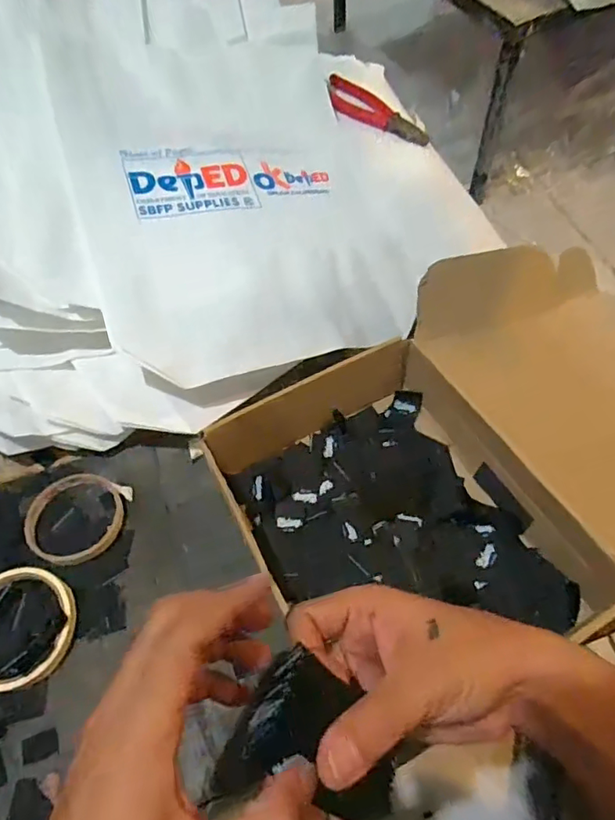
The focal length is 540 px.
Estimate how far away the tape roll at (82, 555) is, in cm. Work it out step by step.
Edge pixels: (23, 519), (124, 519)
Real size ≈ 8.9 cm
Size in the image = 124 - 23 = 101 px
Distance from the camera = focal length × real size / size in the image = 540 × 8.9 / 101 = 47.6 cm
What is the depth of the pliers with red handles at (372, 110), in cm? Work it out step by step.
Edge pixels: (327, 89), (429, 140)
Real size ≈ 15.4 cm
Size in the image = √((429 - 327)² + (140 - 89)²) = 114 px
Distance from the camera = focal length × real size / size in the image = 540 × 15.4 / 114 = 72.9 cm
